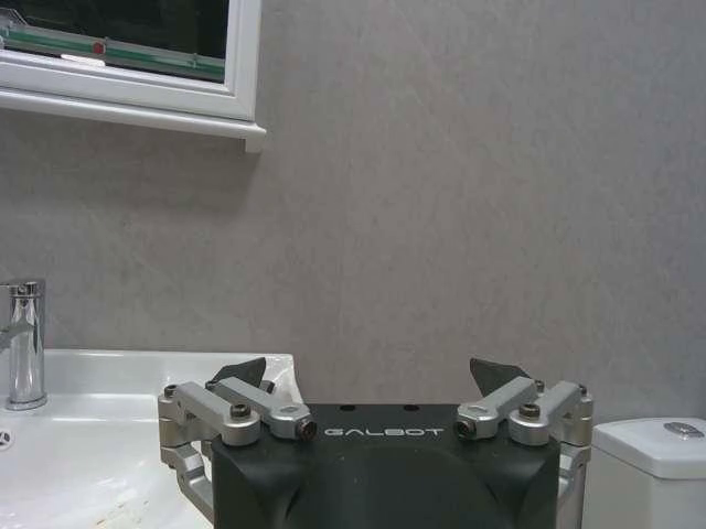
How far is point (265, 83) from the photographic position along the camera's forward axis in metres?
0.78

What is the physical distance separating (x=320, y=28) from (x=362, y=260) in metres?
0.45

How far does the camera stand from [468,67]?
88.0 centimetres

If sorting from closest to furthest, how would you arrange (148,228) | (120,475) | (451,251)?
(120,475)
(148,228)
(451,251)

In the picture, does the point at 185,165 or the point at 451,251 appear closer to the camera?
the point at 185,165

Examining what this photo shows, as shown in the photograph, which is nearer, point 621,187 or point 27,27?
point 27,27

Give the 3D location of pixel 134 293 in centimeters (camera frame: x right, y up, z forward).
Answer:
(-36.5, -4.3, 74.0)

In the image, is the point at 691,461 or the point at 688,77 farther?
the point at 688,77

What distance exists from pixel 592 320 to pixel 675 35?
709 millimetres

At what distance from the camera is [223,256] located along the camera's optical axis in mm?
773

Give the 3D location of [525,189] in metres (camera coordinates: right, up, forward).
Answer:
(0.390, 0.172, 0.923)

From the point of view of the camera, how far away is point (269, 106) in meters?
0.78

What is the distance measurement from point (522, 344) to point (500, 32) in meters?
0.67

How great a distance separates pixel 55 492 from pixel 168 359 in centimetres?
23.1

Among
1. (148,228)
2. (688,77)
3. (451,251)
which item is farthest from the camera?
(688,77)

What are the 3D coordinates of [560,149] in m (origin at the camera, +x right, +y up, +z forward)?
(0.477, 0.264, 0.941)

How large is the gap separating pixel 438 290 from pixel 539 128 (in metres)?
0.42

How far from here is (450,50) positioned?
0.87 metres

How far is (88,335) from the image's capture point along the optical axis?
0.73 meters

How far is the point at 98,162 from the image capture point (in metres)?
0.72

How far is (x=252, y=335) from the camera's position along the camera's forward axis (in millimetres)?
793

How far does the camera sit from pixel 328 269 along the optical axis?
82.2cm

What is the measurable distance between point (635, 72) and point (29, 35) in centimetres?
119.6
